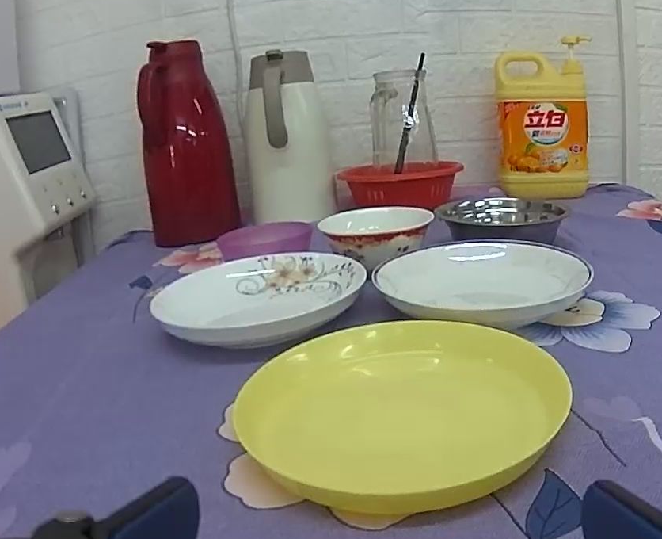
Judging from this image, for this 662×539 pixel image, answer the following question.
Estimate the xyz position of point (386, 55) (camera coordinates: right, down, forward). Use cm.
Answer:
(8.4, -35.9, 93.9)

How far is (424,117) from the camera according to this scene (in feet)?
2.707

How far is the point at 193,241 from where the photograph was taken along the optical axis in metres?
0.848

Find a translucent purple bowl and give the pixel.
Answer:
(265, 242)

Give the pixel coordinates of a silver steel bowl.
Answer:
(501, 219)

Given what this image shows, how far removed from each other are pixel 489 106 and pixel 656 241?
451 millimetres

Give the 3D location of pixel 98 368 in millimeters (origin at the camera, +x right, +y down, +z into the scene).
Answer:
(-184, 73, 434)

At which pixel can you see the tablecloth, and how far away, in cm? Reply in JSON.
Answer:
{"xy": [77, 401], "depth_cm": 38.6}

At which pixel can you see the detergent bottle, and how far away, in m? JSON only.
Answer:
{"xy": [541, 124], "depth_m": 0.854}

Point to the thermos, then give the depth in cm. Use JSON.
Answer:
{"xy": [184, 147], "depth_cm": 82.3}

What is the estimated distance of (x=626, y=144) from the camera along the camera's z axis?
967 mm

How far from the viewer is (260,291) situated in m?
0.547

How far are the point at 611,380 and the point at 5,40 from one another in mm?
955

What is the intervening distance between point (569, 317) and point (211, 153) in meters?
0.589

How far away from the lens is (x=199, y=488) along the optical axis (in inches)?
10.89

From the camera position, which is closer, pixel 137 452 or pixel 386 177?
pixel 137 452

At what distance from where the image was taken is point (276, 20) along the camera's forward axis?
92.4 centimetres

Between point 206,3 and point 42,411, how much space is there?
0.766 metres

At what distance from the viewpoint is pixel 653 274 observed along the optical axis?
1.624ft

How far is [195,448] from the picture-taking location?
1.031 ft

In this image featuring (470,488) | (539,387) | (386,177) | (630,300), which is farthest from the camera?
(386,177)

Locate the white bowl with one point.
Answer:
[374,235]
